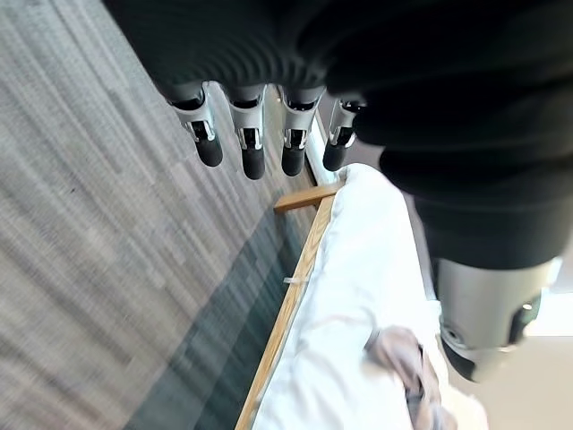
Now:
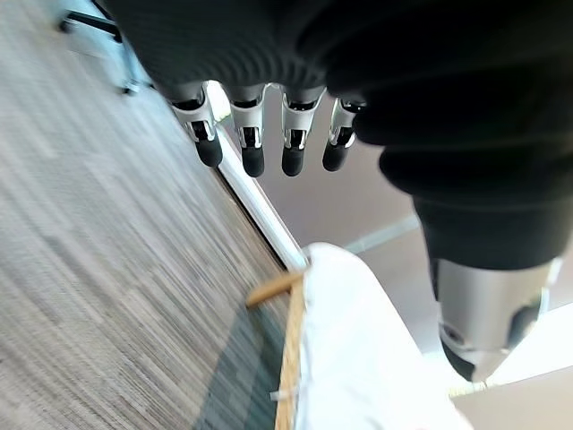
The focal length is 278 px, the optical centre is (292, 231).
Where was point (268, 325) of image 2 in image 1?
[289, 231]
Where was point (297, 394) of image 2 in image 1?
[308, 281]
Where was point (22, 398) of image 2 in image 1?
[92, 223]
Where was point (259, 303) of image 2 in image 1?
[285, 211]
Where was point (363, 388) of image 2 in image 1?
[368, 288]
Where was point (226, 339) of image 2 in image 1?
[252, 231]
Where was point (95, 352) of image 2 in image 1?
[147, 206]
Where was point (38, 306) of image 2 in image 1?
[103, 153]
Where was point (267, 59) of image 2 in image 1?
on the gripper
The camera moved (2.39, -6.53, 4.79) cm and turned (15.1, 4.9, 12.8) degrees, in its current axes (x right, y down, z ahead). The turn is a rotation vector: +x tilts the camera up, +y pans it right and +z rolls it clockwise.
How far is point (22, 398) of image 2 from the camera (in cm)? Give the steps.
Match in image 1: (92, 223)
Lens distortion: small
Corrected for the turn = (92, 223) rotated by (-15.1, -4.9, -12.8) degrees = (54, 353)
Disparity in y = 353 - 398 = -45 px
Pixels from centre = 353 - 231 = 122 px
Depth = (focal length × move down - pixels from centre × move ahead) / disparity = (278 × (-6.53) - 122 × 4.79) / (-45) = (-1815.34 - 584.38) / (-45) = -2399.72 / (-45) = 53.3 cm
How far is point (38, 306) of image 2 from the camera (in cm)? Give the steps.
Match in image 1: (103, 153)
Lens distortion: small
Corrected for the turn = (103, 153) rotated by (-15.1, -4.9, -12.8) degrees = (65, 273)
Disparity in y = 273 - 306 = -33 px
Pixels from centre = 273 - 231 = 42 px
Depth = (focal length × move down - pixels from centre × move ahead) / disparity = (278 × (-6.53) - 42 × 4.79) / (-33) = (-1815.34 - 201.18) / (-33) = -2016.52 / (-33) = 61.1 cm
